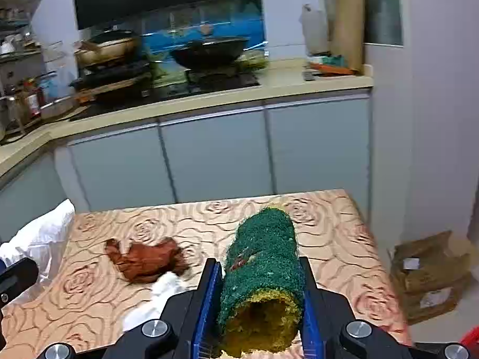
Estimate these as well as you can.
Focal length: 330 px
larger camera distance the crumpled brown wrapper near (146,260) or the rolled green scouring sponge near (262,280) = The crumpled brown wrapper
